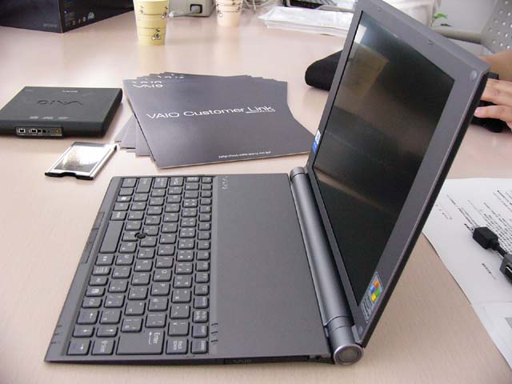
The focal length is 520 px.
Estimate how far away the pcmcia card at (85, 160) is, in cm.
58.9
